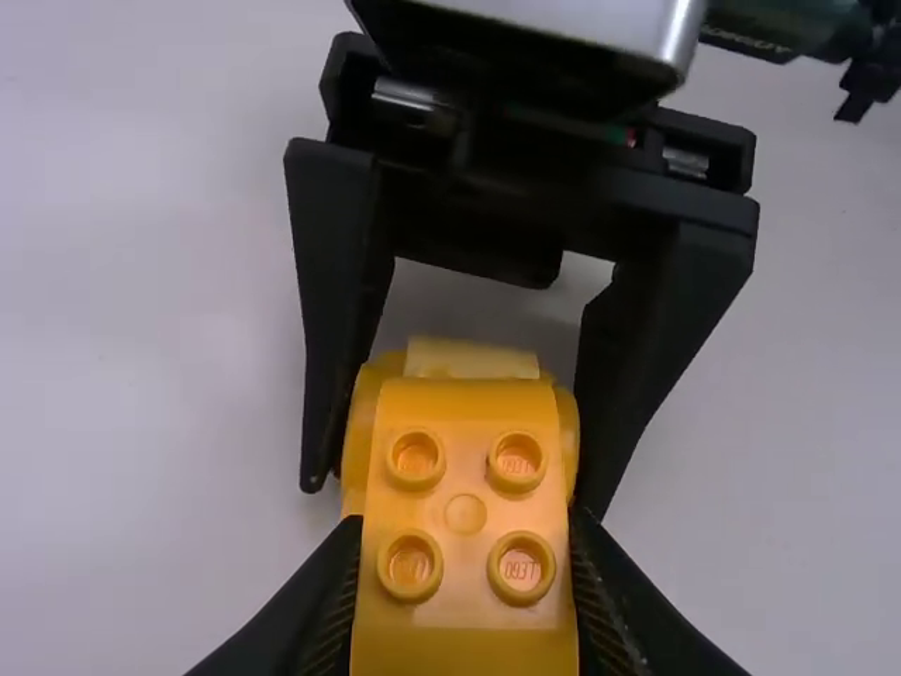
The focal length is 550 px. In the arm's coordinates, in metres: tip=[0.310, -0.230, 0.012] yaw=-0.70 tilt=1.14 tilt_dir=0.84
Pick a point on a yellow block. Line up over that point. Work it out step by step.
Yellow block: pixel (458, 472)
Going straight down, the gripper lands at: (465, 542)
Offset right in the picture ≈ -0.002 m
Offset up in the picture ≈ 0.007 m
Picture right, in the arm's axes = (cos(yaw), sin(yaw)) = (cos(-0.70), sin(-0.70)) = (0.765, -0.644)
Picture up, in the arm's axes = (-sin(yaw), cos(yaw)) = (0.644, 0.765)
Move = offset right × picture right + offset up × picture up = -0.002 × (0.765, -0.644) + 0.007 × (0.644, 0.765) = (0.003, 0.007) m
New position = tip + move = (0.310, -0.230) + (0.003, 0.007) = (0.313, -0.223) m
Distance to move = √(0.003² + 0.007²) = 0.008 m
Lined up before the move (within 0.02 m)? 0.008 < 0.02, so yes
